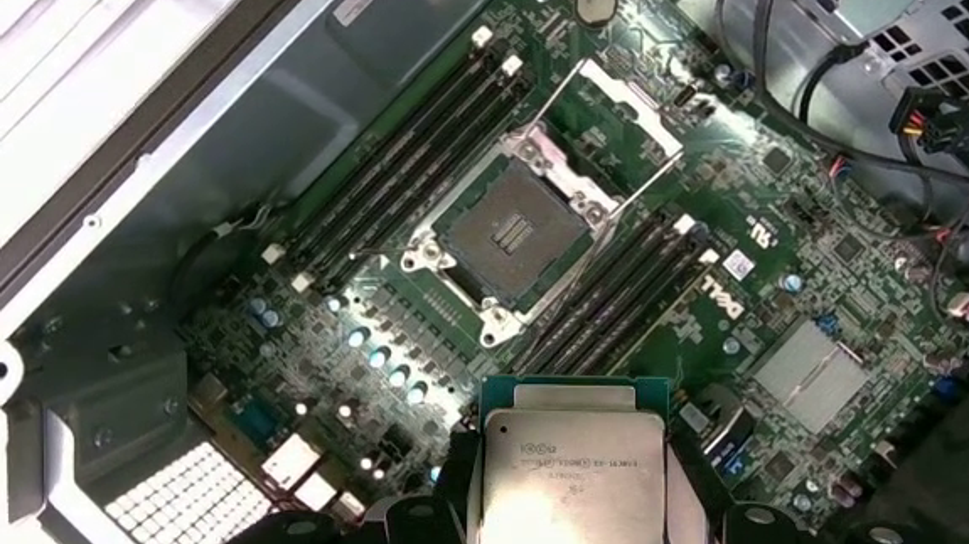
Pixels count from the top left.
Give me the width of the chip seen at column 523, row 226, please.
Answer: It's about 0.058 m across.
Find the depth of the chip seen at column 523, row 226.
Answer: Its depth is about 0.337 m.
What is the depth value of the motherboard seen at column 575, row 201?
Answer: Close to 0.337 m.
